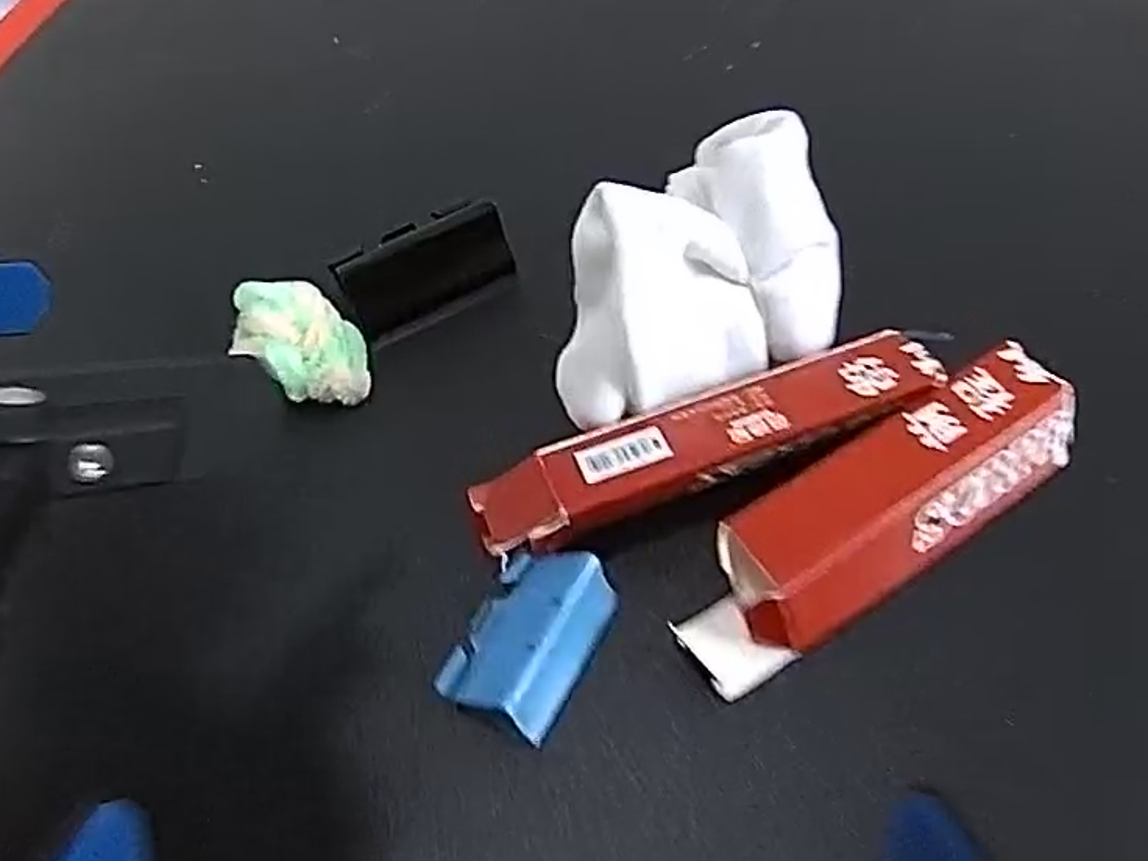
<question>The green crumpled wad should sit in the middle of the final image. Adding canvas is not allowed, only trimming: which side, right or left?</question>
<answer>right</answer>
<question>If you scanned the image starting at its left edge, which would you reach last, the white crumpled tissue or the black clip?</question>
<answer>the white crumpled tissue</answer>
